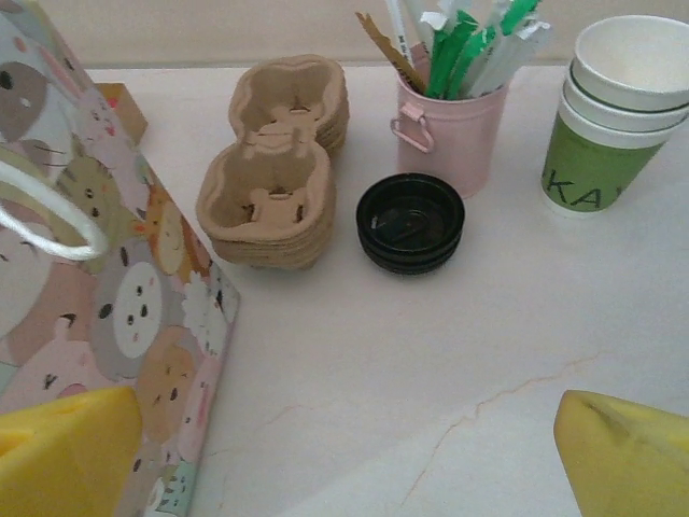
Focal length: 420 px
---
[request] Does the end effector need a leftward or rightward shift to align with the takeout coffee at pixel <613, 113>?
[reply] right
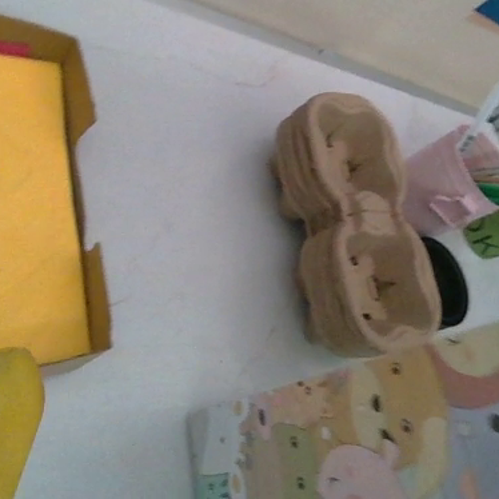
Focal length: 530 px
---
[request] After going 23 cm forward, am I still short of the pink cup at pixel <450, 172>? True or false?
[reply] True
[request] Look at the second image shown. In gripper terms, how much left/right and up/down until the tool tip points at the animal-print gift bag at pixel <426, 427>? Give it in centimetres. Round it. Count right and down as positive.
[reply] +5, +10
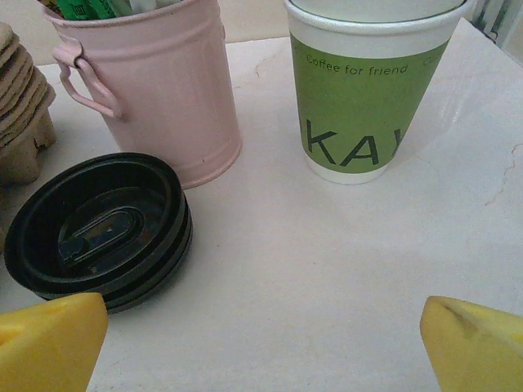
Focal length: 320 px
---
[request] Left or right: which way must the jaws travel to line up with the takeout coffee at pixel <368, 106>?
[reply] right
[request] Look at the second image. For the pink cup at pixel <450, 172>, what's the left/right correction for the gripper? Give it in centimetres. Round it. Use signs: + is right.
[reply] +14
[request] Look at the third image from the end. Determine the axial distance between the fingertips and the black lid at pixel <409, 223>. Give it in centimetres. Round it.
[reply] 28
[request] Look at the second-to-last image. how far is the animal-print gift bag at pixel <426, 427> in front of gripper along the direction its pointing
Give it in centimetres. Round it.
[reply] 7
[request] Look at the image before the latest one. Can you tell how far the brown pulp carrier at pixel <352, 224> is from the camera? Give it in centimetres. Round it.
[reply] 41
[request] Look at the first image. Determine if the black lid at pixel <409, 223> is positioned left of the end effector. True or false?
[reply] False
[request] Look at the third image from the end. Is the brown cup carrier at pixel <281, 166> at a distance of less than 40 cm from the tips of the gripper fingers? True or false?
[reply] True
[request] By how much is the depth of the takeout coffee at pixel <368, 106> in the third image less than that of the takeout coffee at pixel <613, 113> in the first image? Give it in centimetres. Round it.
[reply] 12
